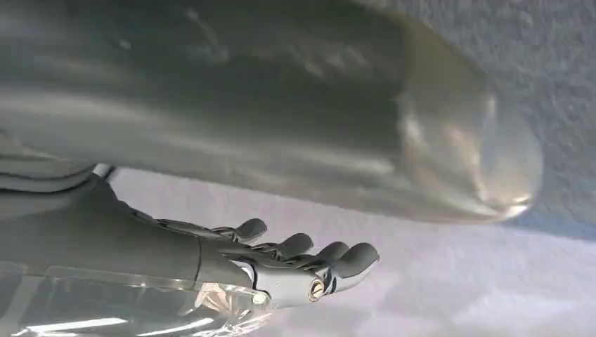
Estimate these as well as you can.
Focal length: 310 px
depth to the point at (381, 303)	1.9 meters
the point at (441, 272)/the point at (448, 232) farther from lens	the point at (441, 272)
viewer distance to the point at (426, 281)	1.7 meters
